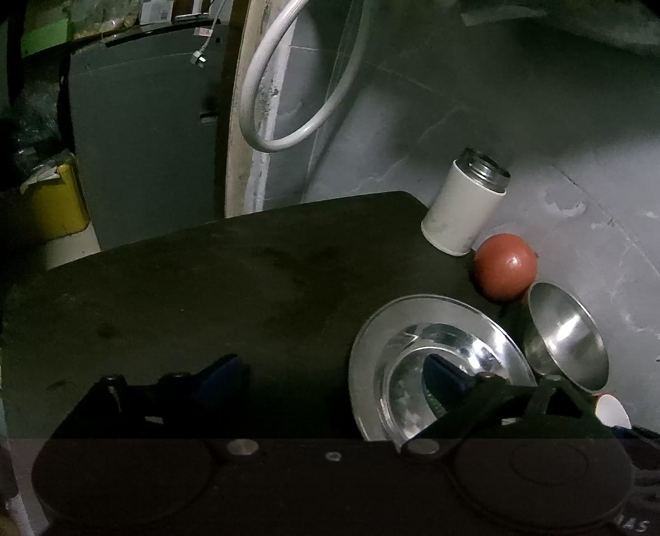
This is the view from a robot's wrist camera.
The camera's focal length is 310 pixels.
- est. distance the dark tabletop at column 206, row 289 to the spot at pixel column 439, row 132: 326 mm
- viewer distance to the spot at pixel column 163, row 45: 474 mm
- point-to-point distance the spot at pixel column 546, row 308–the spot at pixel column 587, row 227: 97 mm
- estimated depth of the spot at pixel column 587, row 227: 230 mm
